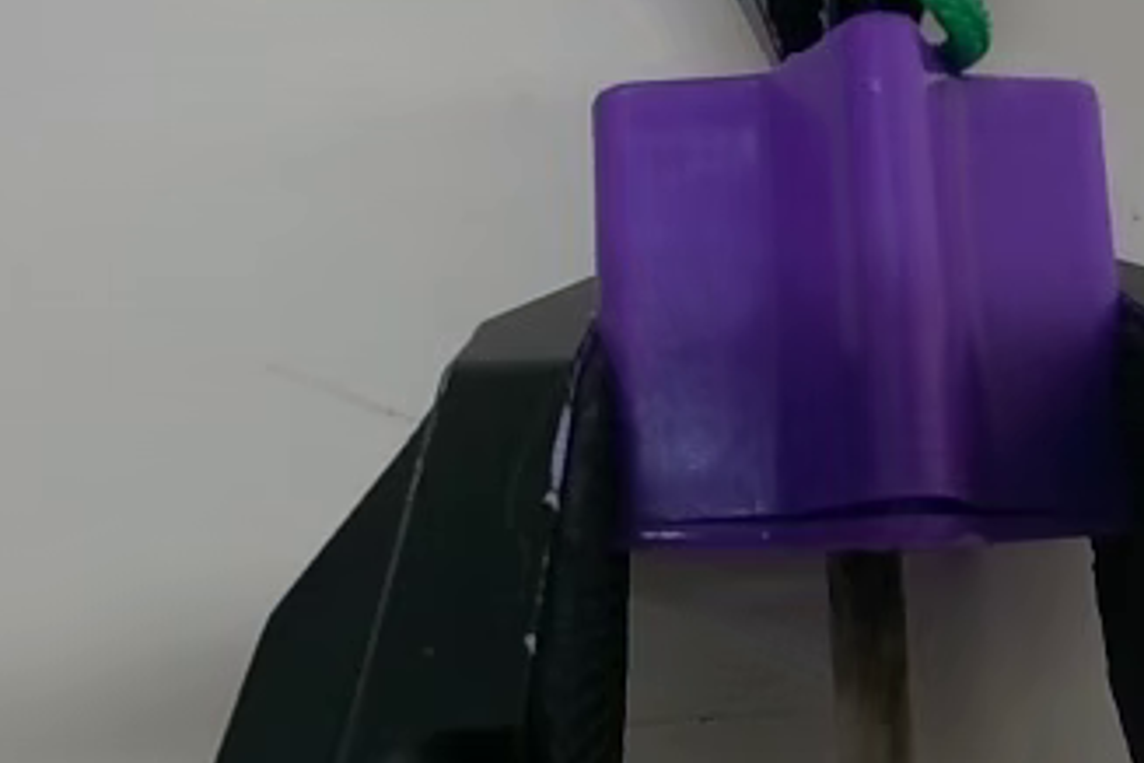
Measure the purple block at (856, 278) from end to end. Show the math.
Real size ≈ 3.0 cm
Edge pixels: (846, 23), (868, 548)
Size in the image = √((868 − 846)² + (548 − 23)²) = 525 px
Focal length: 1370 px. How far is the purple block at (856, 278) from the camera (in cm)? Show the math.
Depth = focal length × real size ÷ size in the image = 1370 × 3.0 ÷ 525 = 7.8 cm
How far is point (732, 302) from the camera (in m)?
0.081
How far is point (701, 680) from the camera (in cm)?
9.3
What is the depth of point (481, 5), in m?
0.109
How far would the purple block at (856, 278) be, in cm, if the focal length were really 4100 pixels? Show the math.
Depth = focal length × real size ÷ size in the image = 4100 × 3.0 ÷ 525 = 23.4 cm
